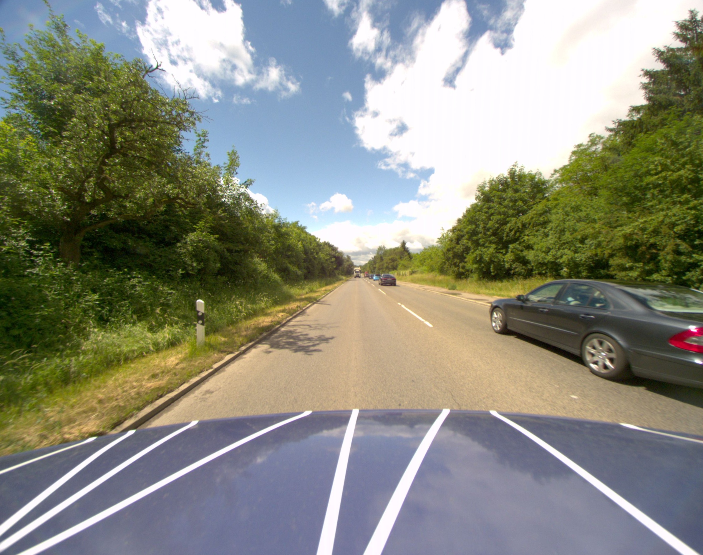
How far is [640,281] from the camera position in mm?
11306

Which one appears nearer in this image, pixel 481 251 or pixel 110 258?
pixel 110 258

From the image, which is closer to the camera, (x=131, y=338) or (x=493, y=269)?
(x=131, y=338)

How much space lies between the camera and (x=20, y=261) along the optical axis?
24.3 ft

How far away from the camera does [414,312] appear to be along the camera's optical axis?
10.8m

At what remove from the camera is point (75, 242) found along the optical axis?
794 centimetres

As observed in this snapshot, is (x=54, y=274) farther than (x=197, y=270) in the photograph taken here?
No

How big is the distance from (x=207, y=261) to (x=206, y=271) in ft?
1.60

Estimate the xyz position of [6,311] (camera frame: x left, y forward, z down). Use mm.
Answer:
(6410, 5123, 632)

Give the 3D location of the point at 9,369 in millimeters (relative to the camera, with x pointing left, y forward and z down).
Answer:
(5614, 4524, 1509)

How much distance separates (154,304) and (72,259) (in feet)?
8.69

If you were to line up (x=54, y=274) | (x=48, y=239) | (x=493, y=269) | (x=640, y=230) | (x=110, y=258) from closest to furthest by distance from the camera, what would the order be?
(x=54, y=274) < (x=48, y=239) < (x=110, y=258) < (x=640, y=230) < (x=493, y=269)

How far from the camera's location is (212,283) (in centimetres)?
1297

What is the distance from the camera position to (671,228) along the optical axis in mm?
9980

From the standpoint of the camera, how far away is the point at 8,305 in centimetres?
534

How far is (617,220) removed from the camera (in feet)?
40.1

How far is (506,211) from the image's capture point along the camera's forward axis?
70.1 feet

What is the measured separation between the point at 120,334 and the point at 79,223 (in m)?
3.53

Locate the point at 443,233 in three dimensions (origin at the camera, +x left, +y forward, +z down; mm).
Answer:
(-14417, 41377, -6811)

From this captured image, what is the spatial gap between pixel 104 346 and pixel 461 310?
1165cm

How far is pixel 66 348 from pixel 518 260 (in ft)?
84.0

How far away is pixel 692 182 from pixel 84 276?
21.3 meters

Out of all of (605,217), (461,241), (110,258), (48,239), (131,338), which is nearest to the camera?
(131,338)
